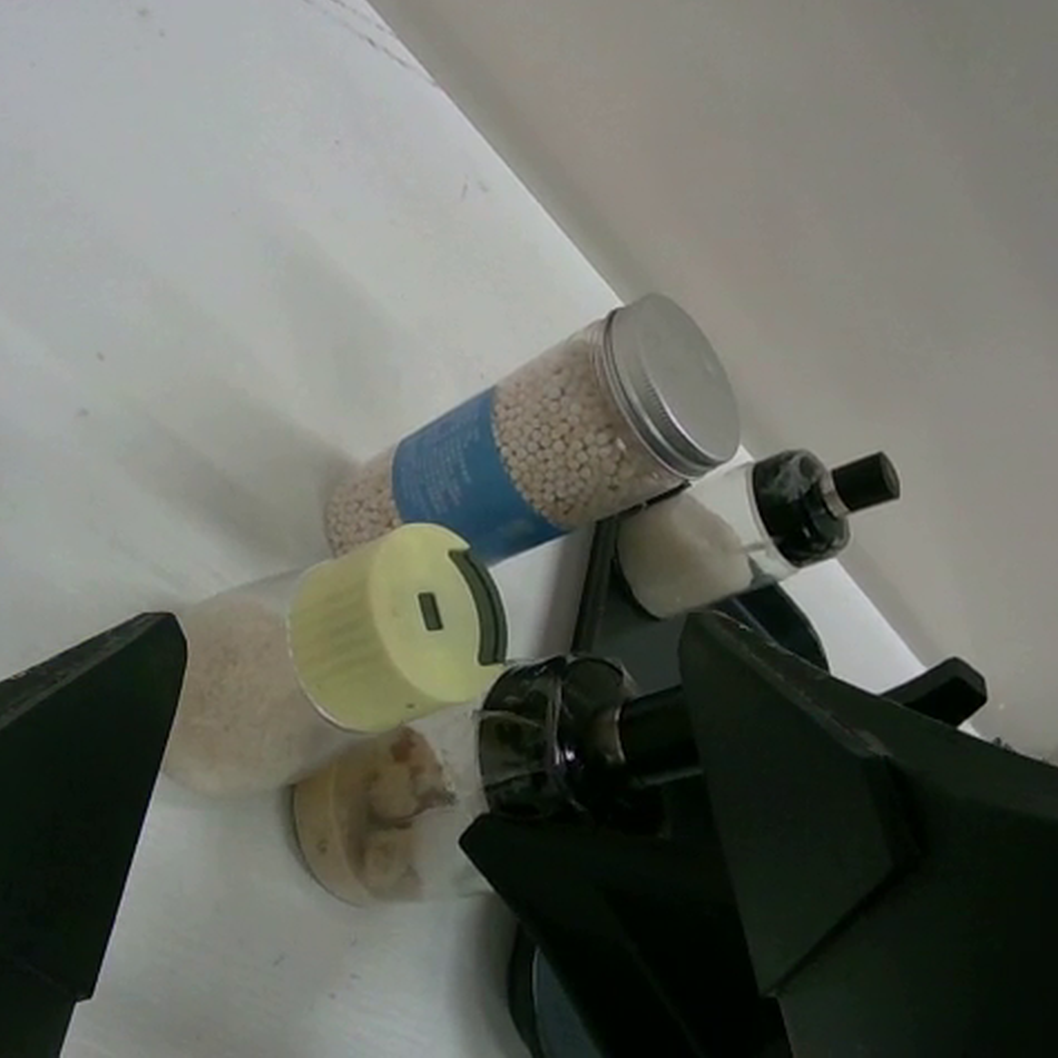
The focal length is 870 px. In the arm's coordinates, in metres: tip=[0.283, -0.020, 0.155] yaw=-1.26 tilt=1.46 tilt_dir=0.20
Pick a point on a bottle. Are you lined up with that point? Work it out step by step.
Bottle: pixel (767, 517)
Spot straight below the gripper: (62, 788)
Offset right in the image ≈ 0.271 m
Offset up in the image ≈ 0.162 m
Image right, in the arm's axes = (cos(yaw), sin(yaw)) = (cos(-1.26), sin(-1.26)) = (0.306, -0.952)
Image up, in the arm's axes = (-sin(yaw), cos(yaw)) = (0.952, 0.306)
Move = offset right · image right + offset up · image up = 0.271 · (0.306, -0.952) + 0.162 · (0.952, 0.306) = (0.237, -0.208) m
Target = tip + move = (0.283, -0.020) + (0.237, -0.208) = (0.520, -0.228) m
Length of the move = √(0.237² + (-0.208)²) = 0.315 m
Lined up (within 0.02 m)? 0.315 ≥ 0.02, so no
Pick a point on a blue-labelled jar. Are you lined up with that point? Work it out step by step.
Blue-labelled jar: pixel (622, 413)
Spot straight below the gripper: (62, 788)
Offset right in the image ≈ 0.083 m
Offset up in the image ≈ 0.098 m
Image right, in the arm's axes = (cos(yaw), sin(yaw)) = (cos(-1.26), sin(-1.26)) = (0.306, -0.952)
Image up, in the arm's axes = (-sin(yaw), cos(yaw)) = (0.952, 0.306)
Move = offset right · image right + offset up · image up = 0.083 · (0.306, -0.952) + 0.098 · (0.952, 0.306) = (0.119, -0.049) m
Target = tip + move = (0.283, -0.020) + (0.119, -0.049) = (0.402, -0.069) m
Length of the move = √(0.119² + (-0.049)²) = 0.129 m
Lined up (within 0.02 m)? 0.129 ≥ 0.02, so no
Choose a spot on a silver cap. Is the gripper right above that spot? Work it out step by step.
Silver cap: pixel (667, 377)
Spot straight below the gripper: (62, 788)
Offset right in the image ≈ 0.091 m
Offset up in the image ≈ 0.109 m
Image right, in the arm's axes = (cos(yaw), sin(yaw)) = (cos(-1.26), sin(-1.26)) = (0.306, -0.952)
Image up, in the arm's axes = (-sin(yaw), cos(yaw)) = (0.952, 0.306)
Move = offset right · image right + offset up · image up = 0.091 · (0.306, -0.952) + 0.109 · (0.952, 0.306) = (0.132, -0.053) m
Target = tip + move = (0.283, -0.020) + (0.132, -0.053) = (0.415, -0.073) m
Length of the move = √(0.132² + (-0.053)²) = 0.142 m
Lined up (within 0.02 m)? 0.142 ≥ 0.02, so no
